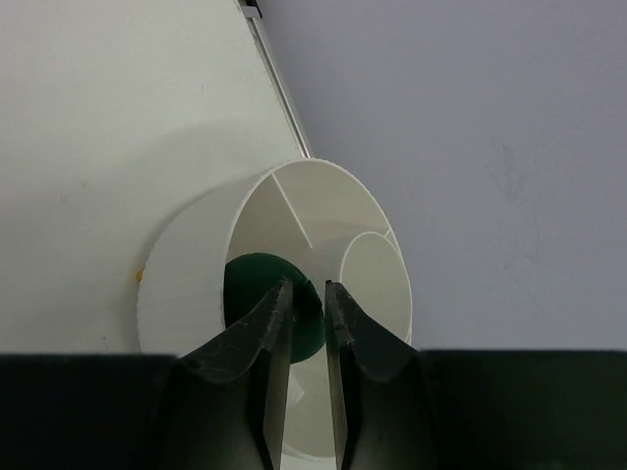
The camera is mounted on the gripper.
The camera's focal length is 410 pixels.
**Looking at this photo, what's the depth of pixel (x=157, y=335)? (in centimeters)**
Pixel (x=157, y=335) sits about 18.4 centimeters away.

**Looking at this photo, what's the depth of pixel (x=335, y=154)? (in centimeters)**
Pixel (x=335, y=154) sits about 41.2 centimeters away.

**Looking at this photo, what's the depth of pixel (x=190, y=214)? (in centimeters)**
Pixel (x=190, y=214) sits about 20.6 centimeters away.

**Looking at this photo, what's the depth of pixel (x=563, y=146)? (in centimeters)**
Pixel (x=563, y=146) sits about 31.1 centimeters away.

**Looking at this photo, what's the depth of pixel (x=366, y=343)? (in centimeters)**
Pixel (x=366, y=343) sits about 8.6 centimeters away.

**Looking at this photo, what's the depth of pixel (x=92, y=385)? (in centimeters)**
Pixel (x=92, y=385) sits about 3.2 centimeters away.

